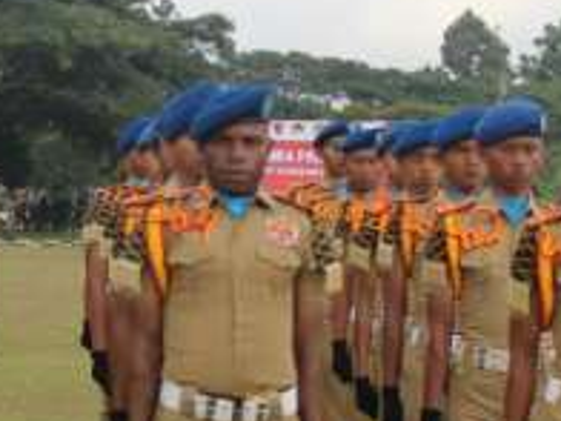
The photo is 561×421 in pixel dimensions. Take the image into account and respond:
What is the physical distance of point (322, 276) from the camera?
5.39 metres

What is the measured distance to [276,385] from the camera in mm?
5234

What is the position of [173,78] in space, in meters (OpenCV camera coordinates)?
(-3.27, -4.02, 51.08)

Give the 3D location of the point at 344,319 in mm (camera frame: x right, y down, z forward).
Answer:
(287, 493, 7717)

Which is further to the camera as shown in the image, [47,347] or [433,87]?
[433,87]

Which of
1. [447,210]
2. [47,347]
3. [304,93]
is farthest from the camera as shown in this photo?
[304,93]

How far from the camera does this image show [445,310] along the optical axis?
6.63m

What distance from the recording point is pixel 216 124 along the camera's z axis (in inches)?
209

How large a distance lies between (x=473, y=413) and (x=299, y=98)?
2578 inches

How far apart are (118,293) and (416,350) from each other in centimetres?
233

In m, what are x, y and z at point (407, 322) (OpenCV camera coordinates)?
(0.55, 0.48, 7.44)

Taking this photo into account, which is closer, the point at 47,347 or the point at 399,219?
the point at 399,219

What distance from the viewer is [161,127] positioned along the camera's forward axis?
6541 mm

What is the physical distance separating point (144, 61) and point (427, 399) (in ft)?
146

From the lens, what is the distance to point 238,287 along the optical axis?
525 cm

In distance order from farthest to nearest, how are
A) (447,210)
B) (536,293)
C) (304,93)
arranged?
(304,93), (447,210), (536,293)

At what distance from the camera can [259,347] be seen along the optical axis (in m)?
5.22

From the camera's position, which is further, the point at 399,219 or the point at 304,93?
the point at 304,93

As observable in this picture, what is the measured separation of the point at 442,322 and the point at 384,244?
134 centimetres

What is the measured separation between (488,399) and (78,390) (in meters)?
8.50

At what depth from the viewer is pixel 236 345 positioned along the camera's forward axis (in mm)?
5192

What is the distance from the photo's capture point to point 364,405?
776 cm

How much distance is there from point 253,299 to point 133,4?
49.0 metres
